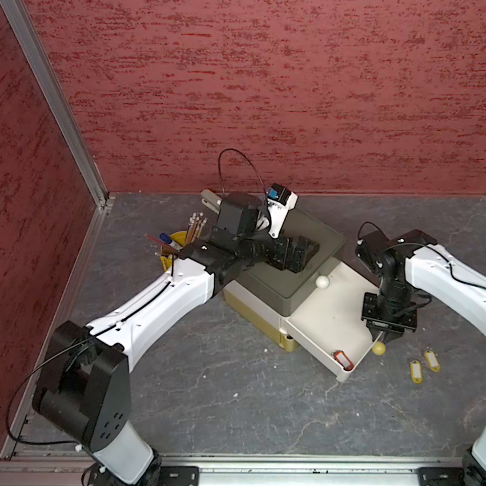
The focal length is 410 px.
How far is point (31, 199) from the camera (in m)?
0.930
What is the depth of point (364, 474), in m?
0.784
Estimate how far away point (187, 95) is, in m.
1.007
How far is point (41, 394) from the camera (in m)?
0.467
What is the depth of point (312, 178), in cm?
123.0
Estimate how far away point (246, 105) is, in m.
1.033
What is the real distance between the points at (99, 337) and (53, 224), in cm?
68.1
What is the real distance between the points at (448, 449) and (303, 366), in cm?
32.1
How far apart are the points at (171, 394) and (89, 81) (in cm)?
74.5
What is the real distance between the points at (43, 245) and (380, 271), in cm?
79.7
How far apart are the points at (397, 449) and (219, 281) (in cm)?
50.7
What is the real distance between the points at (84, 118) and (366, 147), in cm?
74.4
